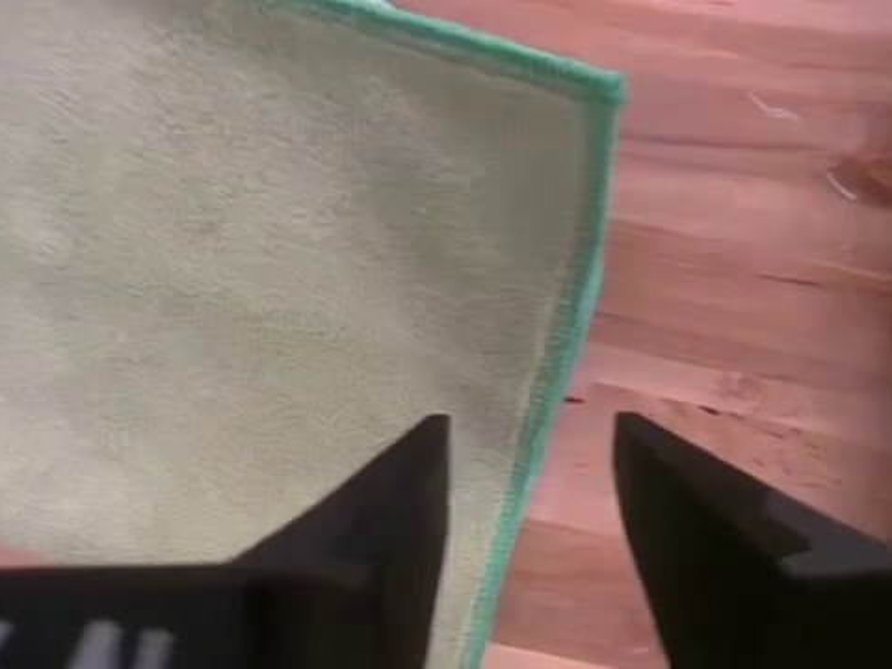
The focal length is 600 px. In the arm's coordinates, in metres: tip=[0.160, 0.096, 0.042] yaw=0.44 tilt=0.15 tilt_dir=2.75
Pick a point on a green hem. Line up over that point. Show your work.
Green hem: pixel (578, 316)
Where the gripper would land: (540, 352)
Error right in the picture ≈ 0.009 m
Error up in the picture ≈ 0.010 m
Picture right, in the arm's axes = (cos(yaw), sin(yaw)) = (cos(0.44), sin(0.44)) = (0.905, 0.426)
Picture up, in the arm's axes = (-sin(yaw), cos(yaw)) = (-0.426, 0.905)
Move = error right · picture right + error up · picture up = 0.009 · (0.905, 0.426) + 0.010 · (-0.426, 0.905) = (0.004, 0.013) m
Target = tip + move = (0.160, 0.096) + (0.004, 0.013) = (0.164, 0.109) m
Length of the move = √(0.004² + 0.013²) = 0.014 m
Already lined up (within 0.02 m)? 0.014 < 0.02, so yes
